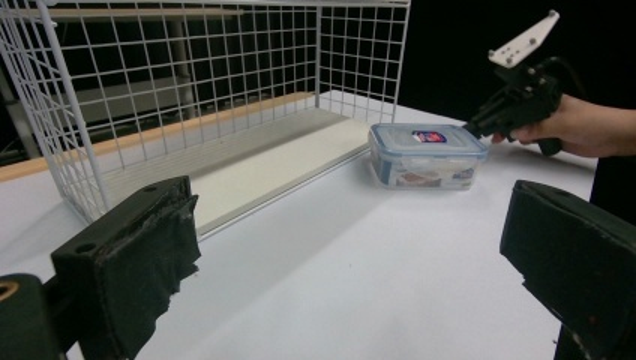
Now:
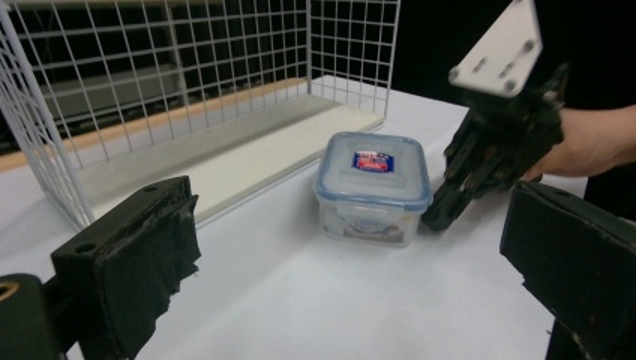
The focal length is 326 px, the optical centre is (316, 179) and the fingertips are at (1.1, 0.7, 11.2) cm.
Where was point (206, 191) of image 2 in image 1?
[218, 199]
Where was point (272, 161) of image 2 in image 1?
[283, 171]
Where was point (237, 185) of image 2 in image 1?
[249, 194]
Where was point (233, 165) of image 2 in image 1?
[244, 175]
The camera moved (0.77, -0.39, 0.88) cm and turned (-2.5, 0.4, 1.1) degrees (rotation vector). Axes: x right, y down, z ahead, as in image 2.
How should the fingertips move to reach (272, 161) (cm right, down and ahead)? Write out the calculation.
In image 1: (283, 171)
Lens distortion: small
Corrected for the turn = (283, 171) rotated by (2.5, -0.4, -1.1) degrees = (280, 157)
Parallax in x = 280 − 272 = 8 px, too small to triangulate
Depth by eye ≈ 36.5 cm
Right of the camera = (x − centre x) × depth ÷ focal length = (272 − 316) × 36.5 ÷ 326 = -4.9 cm
Down from the camera = (y − centre y) × depth ÷ focal length = (161 − 179) × 36.5 ÷ 326 = -2.0 cm
From the fingertips = (right, down, depth) − fingertips = (-4.9, -2.0, 36.5) − (1.1, 0.7, 11.2) = (-6.0, -2.7, 25.3) cm
Would the fingertips close on that exact spot? no
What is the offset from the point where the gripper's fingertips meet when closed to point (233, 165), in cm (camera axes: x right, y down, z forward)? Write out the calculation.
In image 1: (244, 175)
Lens distortion: small
Corrected for the turn = (244, 175) rotated by (2.5, -0.4, -1.1) degrees = (241, 162)
Parallax in x = 241 − 233 = 8 px, too small to triangulate
Depth by eye ≈ 35.4 cm
Right of the camera = (x − centre x) × depth ÷ focal length = (233 − 316) × 35.4 ÷ 326 = -9.0 cm
Down from the camera = (y − centre y) × depth ÷ focal length = (165 − 179) × 35.4 ÷ 326 = -1.5 cm
From the fingertips = (right, down, depth) − fingertips = (-9.0, -1.5, 35.4) − (1.1, 0.7, 11.2) = (-10.1, -2.2, 24.2) cm
Would the fingertips close on that exact spot? no
